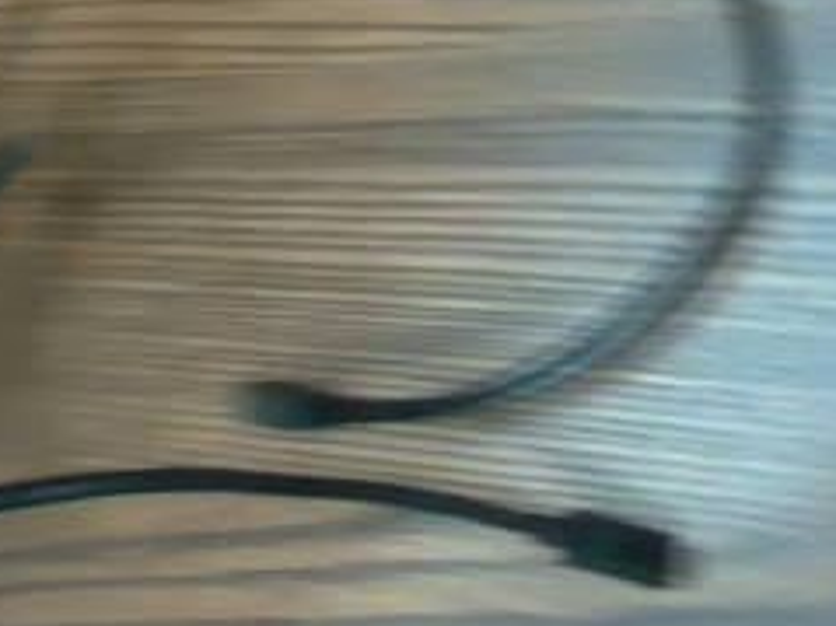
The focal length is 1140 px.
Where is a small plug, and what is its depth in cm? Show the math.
Position in the image: (603, 543)
Endpoints: (553, 532), (695, 567)
Apparent size = √((695 - 553)² + (567 - 532)²) = 146 px
True size ≈ 3.0 cm
Depth = focal length · true size / apparent size = 1140 · 3.0 / 146 = 23.4 cm
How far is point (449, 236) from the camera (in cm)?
26.4
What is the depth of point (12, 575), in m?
0.30
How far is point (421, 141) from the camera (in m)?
0.27
